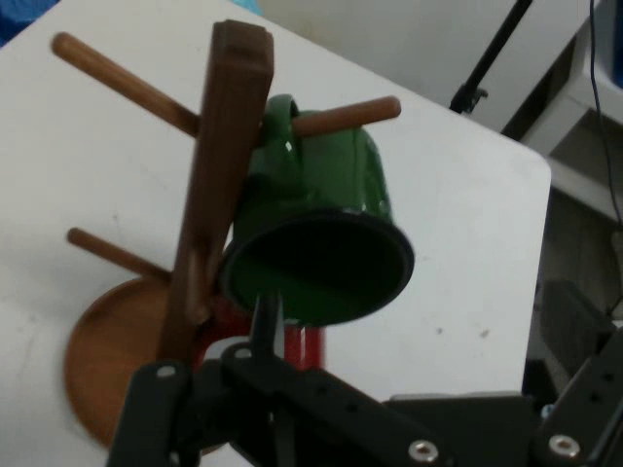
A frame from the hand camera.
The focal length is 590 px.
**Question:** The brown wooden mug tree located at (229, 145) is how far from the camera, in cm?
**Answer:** 24.3

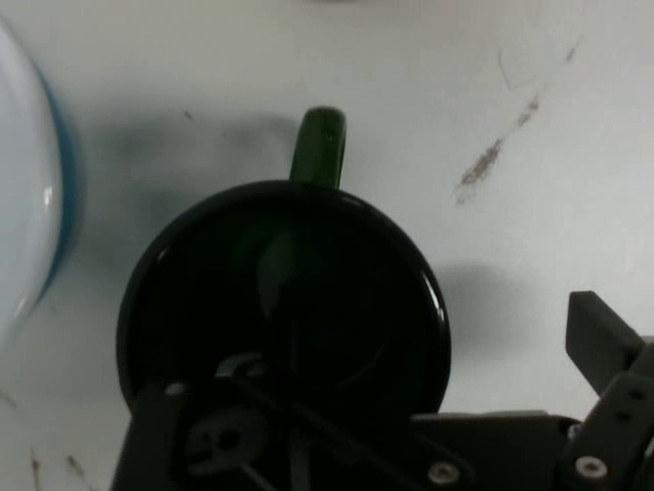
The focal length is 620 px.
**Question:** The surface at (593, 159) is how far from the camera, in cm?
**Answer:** 23.2

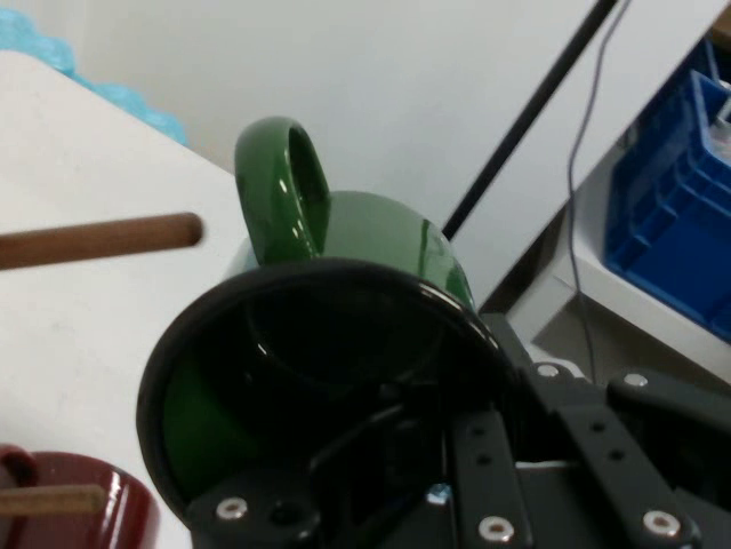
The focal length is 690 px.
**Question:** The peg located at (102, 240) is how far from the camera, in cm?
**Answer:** 16.8

